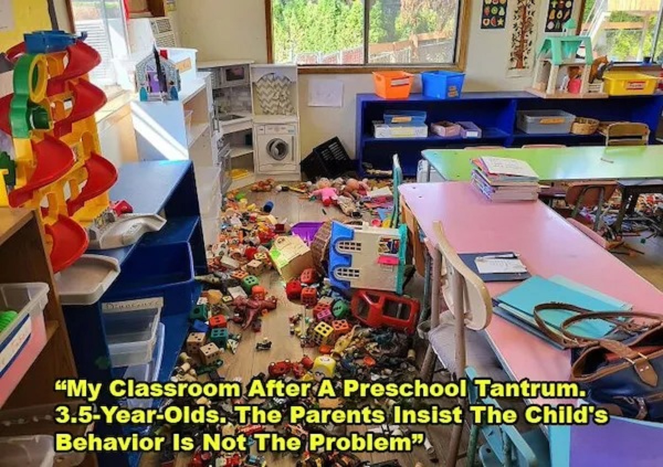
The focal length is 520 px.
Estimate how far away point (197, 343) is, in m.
2.342
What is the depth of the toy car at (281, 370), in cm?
224.0
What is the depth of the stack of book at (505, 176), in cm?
236.1
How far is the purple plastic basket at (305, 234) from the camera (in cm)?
351.2
